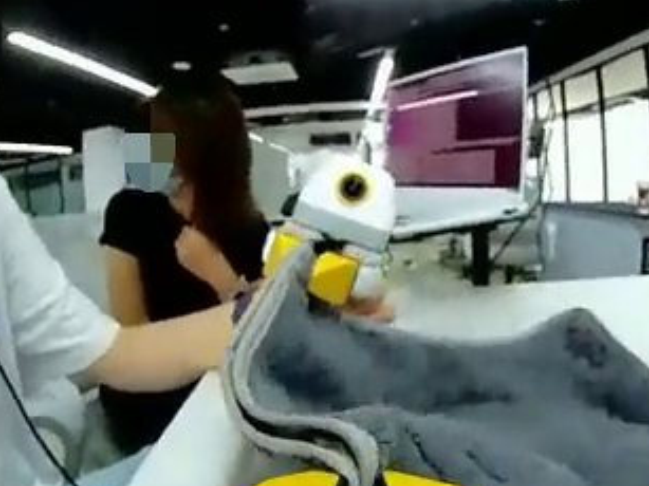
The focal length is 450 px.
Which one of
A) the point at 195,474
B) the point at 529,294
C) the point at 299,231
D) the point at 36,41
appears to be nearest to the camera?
the point at 195,474

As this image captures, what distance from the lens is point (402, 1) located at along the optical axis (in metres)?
0.708

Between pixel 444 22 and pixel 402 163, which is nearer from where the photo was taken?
pixel 444 22

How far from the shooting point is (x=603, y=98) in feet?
14.290

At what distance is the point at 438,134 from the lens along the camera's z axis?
0.768m

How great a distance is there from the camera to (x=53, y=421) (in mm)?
554

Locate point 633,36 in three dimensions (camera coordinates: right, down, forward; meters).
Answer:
(3.136, -2.216, 3.471)

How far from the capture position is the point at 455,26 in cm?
63.9

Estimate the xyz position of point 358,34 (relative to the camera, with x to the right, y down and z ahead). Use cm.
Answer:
(6.2, -41.5, 82.2)

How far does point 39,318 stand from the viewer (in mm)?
378

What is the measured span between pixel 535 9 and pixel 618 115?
15.846 ft

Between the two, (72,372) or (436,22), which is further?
(436,22)

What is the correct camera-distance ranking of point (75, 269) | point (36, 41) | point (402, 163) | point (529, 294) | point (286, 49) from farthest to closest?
1. point (286, 49)
2. point (36, 41)
3. point (75, 269)
4. point (402, 163)
5. point (529, 294)

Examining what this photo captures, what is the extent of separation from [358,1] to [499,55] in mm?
320

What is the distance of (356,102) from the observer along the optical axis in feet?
19.345

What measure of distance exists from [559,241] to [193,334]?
275.8 centimetres

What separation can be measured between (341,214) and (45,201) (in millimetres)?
5994

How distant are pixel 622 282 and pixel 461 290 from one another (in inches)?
11.88

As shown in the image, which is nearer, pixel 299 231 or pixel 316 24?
pixel 299 231

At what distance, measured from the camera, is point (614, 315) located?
0.497 m

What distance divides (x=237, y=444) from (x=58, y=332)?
0.769 ft

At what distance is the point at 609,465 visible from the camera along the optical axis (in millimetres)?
196

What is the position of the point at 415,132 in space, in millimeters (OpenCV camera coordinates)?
(171, -213, 825)
